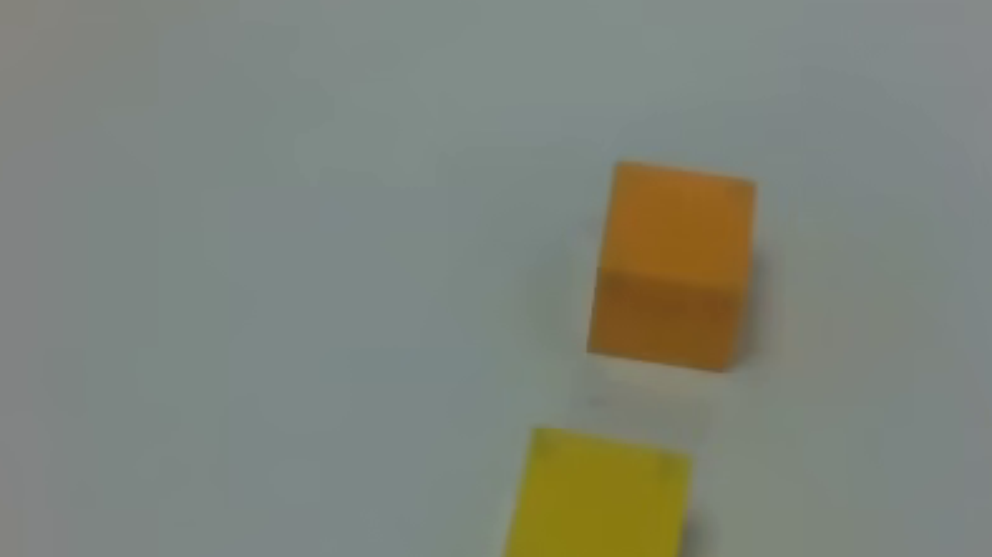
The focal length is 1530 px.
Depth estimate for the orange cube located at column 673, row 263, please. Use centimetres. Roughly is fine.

42 cm

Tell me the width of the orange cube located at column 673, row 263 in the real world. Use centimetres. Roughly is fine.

4 cm

